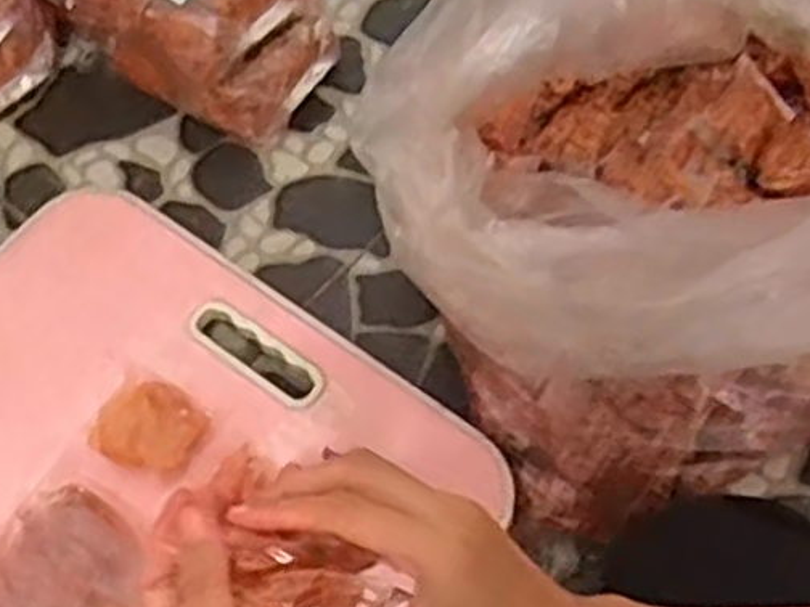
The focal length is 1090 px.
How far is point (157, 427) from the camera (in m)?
0.663
